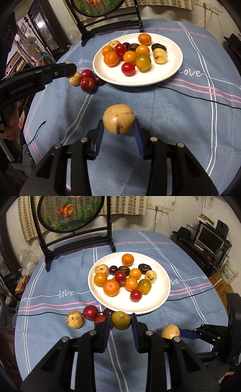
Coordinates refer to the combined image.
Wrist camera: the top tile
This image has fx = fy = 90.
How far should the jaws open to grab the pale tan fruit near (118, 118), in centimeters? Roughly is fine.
~4 centimeters
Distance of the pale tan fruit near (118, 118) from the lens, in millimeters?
~102 millimeters
